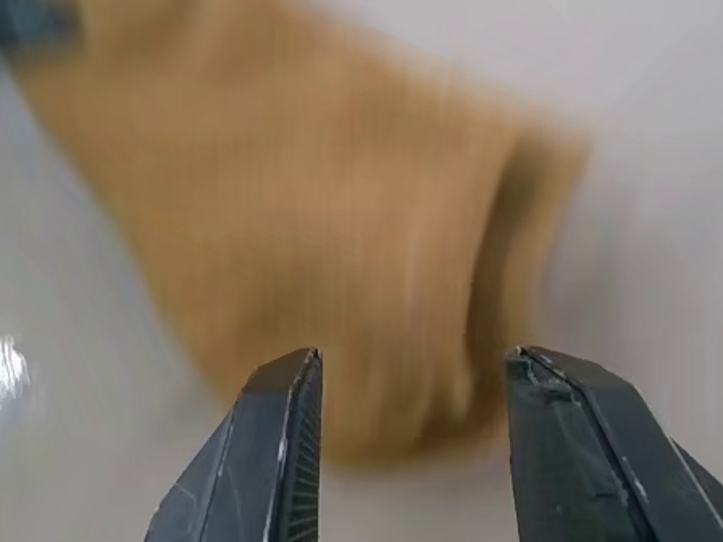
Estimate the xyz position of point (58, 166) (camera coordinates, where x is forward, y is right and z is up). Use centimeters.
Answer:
(20.8, -9.9, 3.4)

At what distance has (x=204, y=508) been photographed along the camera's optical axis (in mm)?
62

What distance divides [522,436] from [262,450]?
0.123ft

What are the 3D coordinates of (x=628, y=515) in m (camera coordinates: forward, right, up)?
(0.059, 0.025, -0.023)

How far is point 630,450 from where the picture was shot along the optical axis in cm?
6.5

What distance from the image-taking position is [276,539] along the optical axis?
0.193 feet

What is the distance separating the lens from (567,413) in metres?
0.072

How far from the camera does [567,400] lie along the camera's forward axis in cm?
7.3

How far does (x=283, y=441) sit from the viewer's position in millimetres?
68

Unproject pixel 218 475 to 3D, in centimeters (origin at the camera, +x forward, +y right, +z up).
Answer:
(6.5, -1.5, -2.1)

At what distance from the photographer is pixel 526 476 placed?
3.26 inches

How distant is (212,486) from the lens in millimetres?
64

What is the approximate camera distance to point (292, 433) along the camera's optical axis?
0.070 meters
